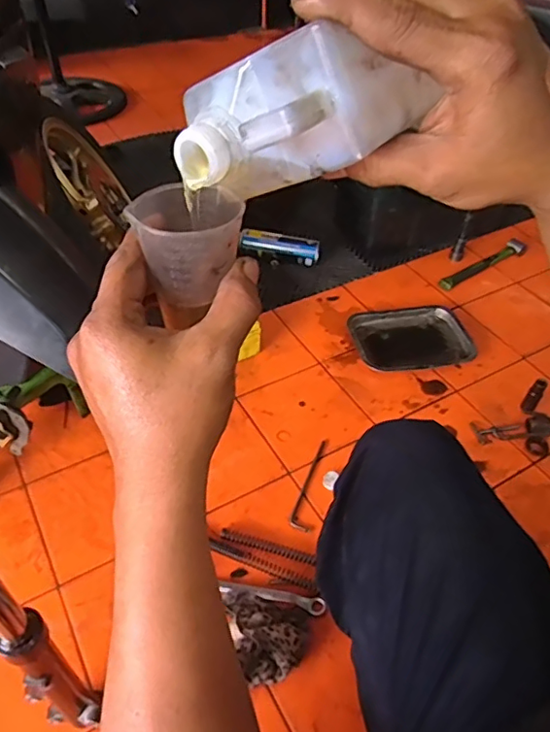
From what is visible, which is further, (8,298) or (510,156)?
(8,298)

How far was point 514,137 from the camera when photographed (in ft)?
0.77

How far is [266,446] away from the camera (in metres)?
1.01

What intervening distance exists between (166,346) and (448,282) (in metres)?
1.21

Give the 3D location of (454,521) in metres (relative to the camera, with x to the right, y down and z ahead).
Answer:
(0.166, 0.144, 0.513)

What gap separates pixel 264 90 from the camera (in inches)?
9.78

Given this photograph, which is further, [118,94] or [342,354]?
[118,94]

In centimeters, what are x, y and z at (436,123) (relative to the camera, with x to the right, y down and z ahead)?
(7.3, -10.9, 24.8)

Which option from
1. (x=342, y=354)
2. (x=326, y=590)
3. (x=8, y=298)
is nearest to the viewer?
(x=8, y=298)

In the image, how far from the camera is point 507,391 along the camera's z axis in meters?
1.11

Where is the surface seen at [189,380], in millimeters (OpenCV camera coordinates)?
(-39, 6, 255)

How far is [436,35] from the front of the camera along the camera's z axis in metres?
0.22

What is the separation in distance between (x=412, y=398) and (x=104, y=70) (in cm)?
204.1

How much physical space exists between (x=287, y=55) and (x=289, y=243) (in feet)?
3.79

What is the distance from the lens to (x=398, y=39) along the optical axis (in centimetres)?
21.8

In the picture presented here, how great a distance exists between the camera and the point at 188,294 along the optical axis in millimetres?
279

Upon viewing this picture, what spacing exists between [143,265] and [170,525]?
0.414 feet

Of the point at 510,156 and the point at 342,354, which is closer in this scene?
the point at 510,156

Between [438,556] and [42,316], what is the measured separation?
39.9 cm

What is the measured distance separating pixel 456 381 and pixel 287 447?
39.3 cm

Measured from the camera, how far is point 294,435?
1025mm

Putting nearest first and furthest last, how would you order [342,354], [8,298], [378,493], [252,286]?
[252,286] → [8,298] → [378,493] → [342,354]

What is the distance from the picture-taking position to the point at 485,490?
0.54 metres
